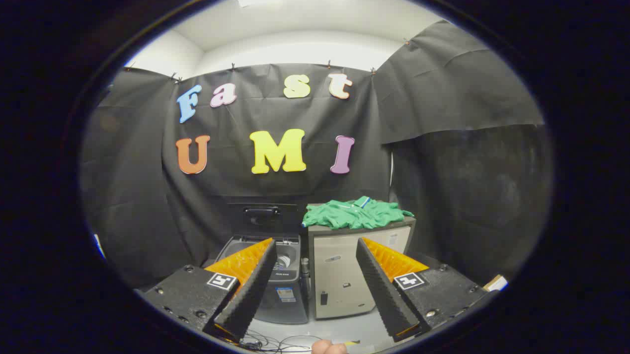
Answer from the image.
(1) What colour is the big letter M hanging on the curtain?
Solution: The letter M is yellow.
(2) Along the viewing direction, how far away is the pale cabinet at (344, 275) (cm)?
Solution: Around 50.8 cm.
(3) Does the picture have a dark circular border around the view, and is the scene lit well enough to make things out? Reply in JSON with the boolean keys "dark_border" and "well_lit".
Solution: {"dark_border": true, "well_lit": true}
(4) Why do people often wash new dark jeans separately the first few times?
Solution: The dye can run and stain lighter clothes in the same wash.
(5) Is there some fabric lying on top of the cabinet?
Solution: Yes, a heap of fabric is lying on top of the cabinet.
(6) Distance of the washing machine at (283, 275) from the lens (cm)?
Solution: Around 50.0 cm.
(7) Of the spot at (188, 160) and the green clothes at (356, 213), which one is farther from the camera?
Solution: The spot at (188, 160).
